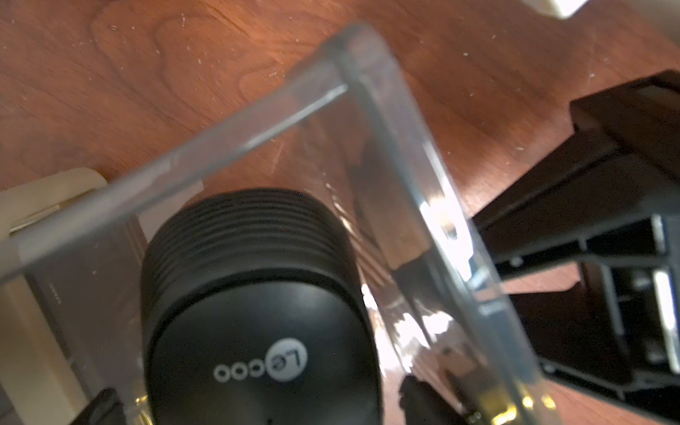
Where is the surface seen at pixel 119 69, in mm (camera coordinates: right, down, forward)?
(-108, -66, 164)

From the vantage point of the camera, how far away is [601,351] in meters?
0.13

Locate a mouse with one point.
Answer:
(259, 331)

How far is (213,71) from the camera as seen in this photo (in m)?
0.17

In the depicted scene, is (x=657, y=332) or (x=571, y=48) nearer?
(x=657, y=332)

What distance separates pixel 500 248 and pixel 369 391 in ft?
0.18

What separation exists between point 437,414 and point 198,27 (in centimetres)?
16.8

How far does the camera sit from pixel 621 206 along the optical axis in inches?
3.99

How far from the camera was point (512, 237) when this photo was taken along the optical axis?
11.9cm

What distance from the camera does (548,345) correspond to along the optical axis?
0.14 meters

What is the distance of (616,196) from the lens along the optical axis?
10.3 centimetres

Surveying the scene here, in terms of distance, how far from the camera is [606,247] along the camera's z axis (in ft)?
0.36

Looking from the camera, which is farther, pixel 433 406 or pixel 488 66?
pixel 488 66

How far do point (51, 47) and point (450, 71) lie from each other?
0.19m

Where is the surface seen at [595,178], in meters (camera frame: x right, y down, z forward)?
(0.063, -0.009, 0.110)

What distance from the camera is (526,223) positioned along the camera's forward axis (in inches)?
4.69

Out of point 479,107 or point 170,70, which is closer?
point 170,70

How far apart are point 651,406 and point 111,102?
224 mm

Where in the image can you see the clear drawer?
(206,152)
